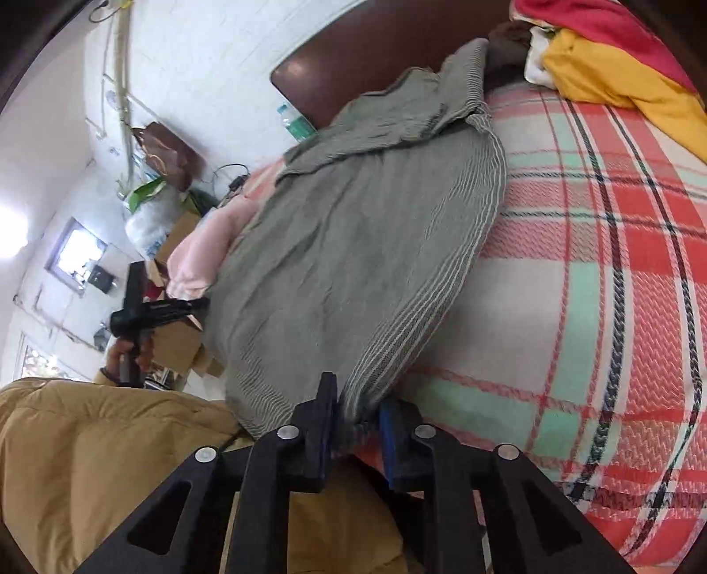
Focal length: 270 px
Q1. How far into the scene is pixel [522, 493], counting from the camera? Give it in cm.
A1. approximately 4.5 centimetres

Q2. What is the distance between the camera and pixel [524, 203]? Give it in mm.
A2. approximately 158 millimetres

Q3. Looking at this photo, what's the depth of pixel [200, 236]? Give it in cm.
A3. approximately 53.6 centimetres

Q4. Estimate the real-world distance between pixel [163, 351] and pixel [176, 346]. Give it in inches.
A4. approximately 3.0 inches

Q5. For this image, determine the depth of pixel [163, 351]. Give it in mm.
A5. approximately 1083 millimetres

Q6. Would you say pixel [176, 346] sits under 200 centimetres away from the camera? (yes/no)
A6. yes

